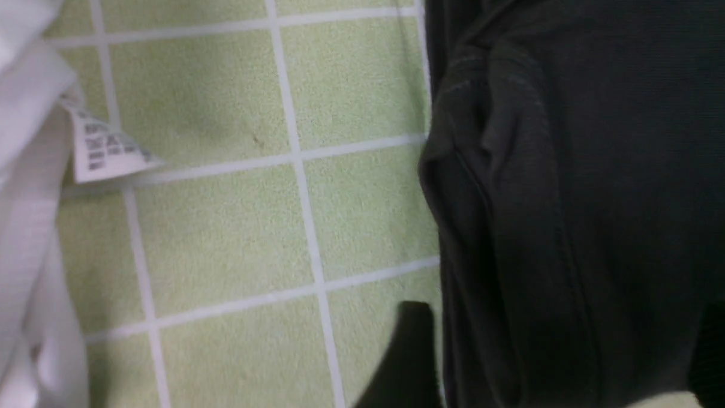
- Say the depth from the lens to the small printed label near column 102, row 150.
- about 11.8 cm
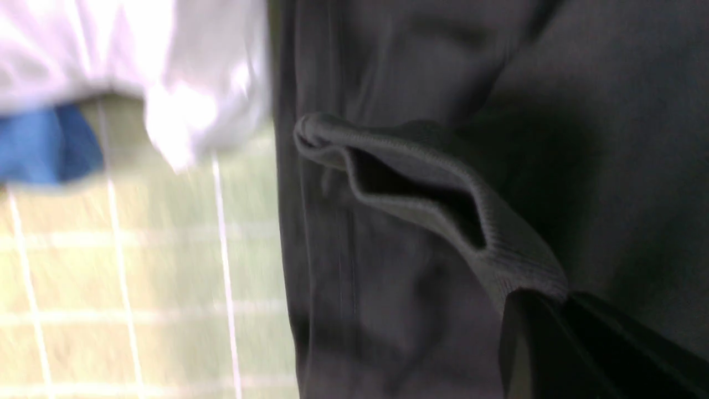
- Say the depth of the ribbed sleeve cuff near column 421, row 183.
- about 13.9 cm
